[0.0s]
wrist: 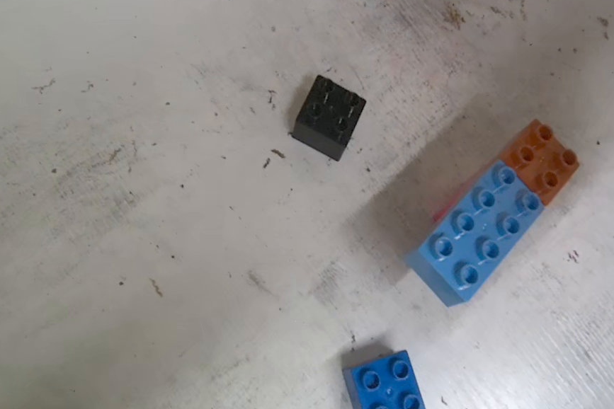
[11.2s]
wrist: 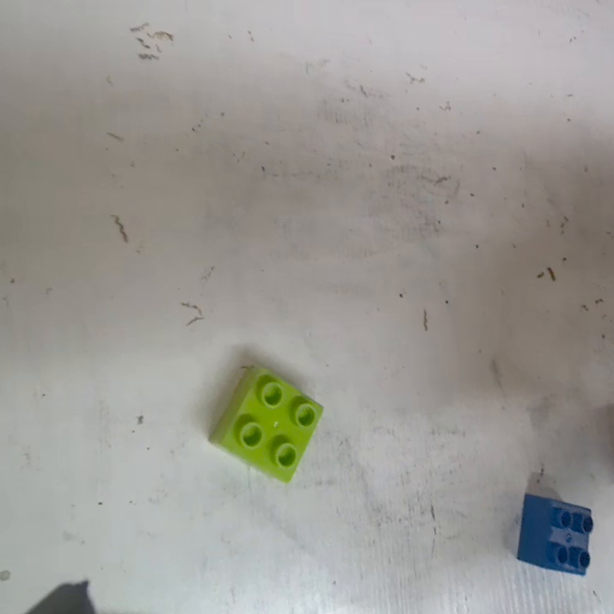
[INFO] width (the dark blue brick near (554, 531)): 37 mm
